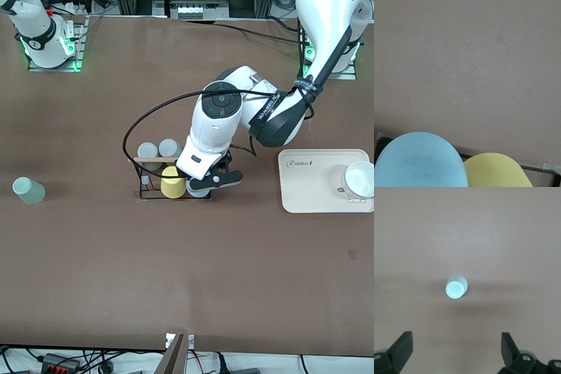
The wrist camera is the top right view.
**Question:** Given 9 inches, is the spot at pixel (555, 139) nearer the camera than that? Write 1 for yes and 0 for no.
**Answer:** 0

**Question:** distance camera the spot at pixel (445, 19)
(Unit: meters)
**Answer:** 0.333 meters, roughly.

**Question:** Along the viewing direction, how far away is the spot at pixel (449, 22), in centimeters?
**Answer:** 33.4 centimeters or so.

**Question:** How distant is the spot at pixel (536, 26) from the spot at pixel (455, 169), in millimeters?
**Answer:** Straight line: 250 millimeters.

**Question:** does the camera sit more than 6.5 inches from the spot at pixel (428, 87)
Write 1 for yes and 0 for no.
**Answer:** 1

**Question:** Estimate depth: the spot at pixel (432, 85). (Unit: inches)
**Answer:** Roughly 13.0 inches from the viewpoint.

